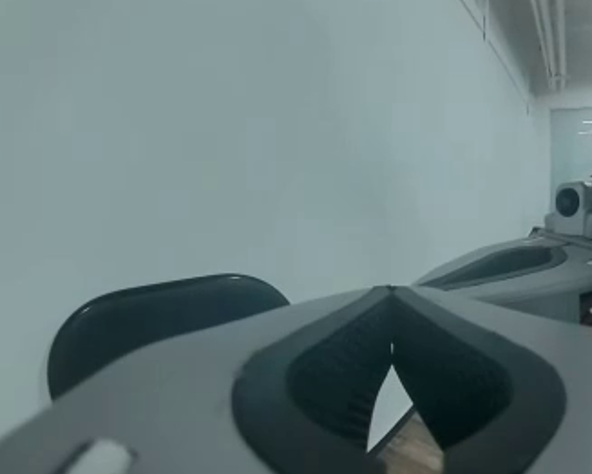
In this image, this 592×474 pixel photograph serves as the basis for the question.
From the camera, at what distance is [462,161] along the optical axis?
44.17 inches

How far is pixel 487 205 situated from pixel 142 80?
1.833 metres

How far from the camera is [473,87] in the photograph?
110.3 cm

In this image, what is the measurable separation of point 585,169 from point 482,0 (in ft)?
12.238

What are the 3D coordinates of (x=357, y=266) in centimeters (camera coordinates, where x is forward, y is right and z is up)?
(76.4, 16.5, -8.6)

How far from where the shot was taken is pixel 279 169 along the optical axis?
22.20 inches

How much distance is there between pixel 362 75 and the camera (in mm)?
629

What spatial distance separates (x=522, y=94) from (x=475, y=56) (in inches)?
67.89

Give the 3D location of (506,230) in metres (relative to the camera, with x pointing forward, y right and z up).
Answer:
(1.930, 1.764, -0.048)

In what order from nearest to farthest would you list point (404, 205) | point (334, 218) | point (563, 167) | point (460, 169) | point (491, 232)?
point (334, 218)
point (404, 205)
point (460, 169)
point (491, 232)
point (563, 167)

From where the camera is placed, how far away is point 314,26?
19.92 inches

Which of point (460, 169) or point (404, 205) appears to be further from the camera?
point (460, 169)

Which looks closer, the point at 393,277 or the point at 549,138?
the point at 393,277

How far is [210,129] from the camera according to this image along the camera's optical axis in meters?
0.469

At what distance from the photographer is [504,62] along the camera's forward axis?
1.428m

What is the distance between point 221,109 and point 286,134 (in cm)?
14.5

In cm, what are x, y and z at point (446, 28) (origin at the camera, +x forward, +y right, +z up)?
(83.6, 62.0, 91.2)

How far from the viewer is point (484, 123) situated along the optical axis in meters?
1.268

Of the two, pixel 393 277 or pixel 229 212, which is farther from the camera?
pixel 393 277

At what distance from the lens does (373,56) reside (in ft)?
2.077

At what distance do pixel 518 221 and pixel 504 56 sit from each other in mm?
1780

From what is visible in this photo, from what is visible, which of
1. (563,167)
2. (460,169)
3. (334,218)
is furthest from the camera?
(563,167)

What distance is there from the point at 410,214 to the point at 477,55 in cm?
115.9
